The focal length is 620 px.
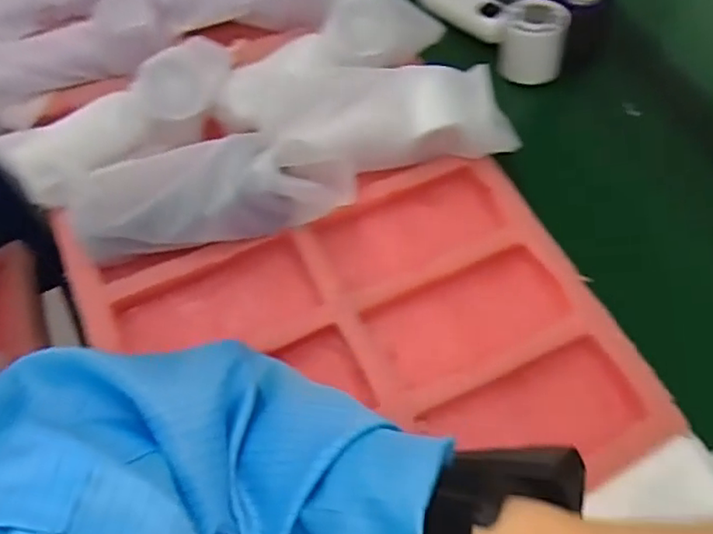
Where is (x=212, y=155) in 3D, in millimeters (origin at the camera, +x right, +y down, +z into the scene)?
(-100, -78, 433)

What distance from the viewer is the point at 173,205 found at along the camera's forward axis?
432mm

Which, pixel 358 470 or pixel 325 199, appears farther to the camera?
pixel 325 199

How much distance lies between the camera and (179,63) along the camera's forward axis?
471 mm

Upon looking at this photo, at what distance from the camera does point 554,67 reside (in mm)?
557

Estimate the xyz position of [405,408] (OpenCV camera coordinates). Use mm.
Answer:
(32, 92, 403)

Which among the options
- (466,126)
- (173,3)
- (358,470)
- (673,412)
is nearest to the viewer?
(358,470)

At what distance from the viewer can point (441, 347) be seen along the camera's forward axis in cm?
42.8

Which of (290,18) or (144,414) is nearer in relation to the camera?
(144,414)

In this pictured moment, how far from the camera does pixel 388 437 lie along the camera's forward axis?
27.1cm

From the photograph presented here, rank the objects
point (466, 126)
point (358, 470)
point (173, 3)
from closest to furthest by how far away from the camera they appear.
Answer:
point (358, 470) < point (466, 126) < point (173, 3)

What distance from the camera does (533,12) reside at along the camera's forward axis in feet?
1.776

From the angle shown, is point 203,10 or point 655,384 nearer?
point 655,384

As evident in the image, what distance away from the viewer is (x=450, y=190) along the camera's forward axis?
481 millimetres

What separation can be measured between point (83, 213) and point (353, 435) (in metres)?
0.270

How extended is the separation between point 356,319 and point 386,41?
0.238 metres

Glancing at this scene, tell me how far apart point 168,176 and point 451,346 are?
228 mm

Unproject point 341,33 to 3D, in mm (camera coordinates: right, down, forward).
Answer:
(-12, -188, 500)

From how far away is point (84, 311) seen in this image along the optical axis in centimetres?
42.4

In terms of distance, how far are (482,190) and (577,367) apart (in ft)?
0.495

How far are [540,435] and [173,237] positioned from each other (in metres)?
0.282

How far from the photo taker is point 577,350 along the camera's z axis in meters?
0.424

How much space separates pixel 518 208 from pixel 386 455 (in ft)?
0.898
